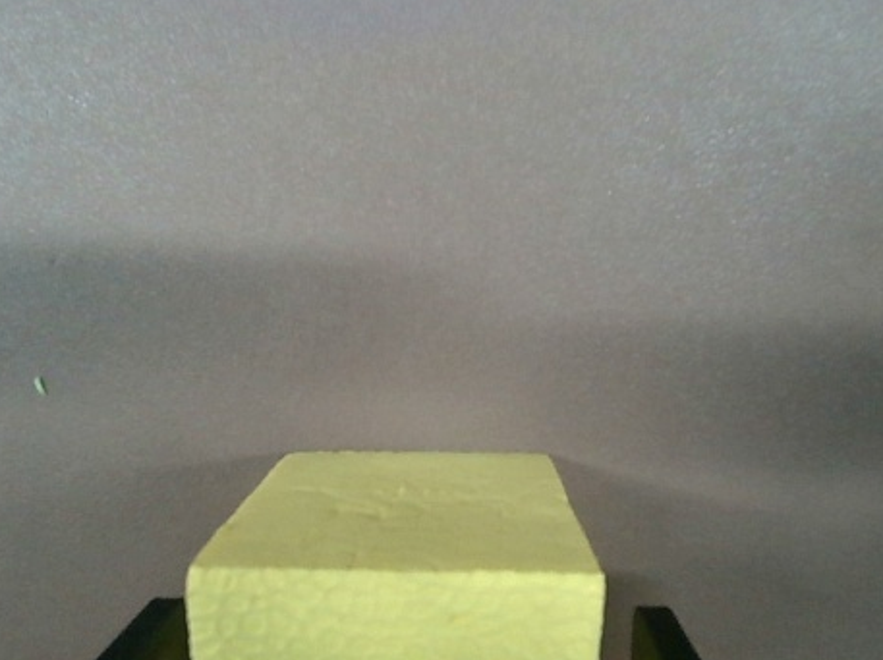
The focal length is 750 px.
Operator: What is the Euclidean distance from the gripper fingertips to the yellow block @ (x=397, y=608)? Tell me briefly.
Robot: From the end effector fingertips to the yellow block @ (x=397, y=608) it is 6.3 cm.
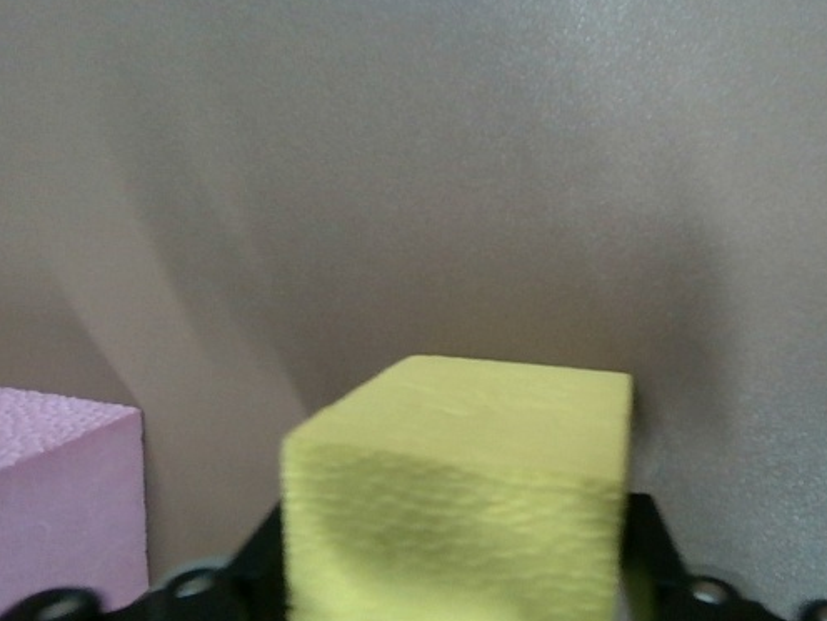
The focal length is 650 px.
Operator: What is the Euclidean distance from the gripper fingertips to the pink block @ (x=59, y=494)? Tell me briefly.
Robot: From the end effector fingertips to the pink block @ (x=59, y=494) it is 10.9 cm.
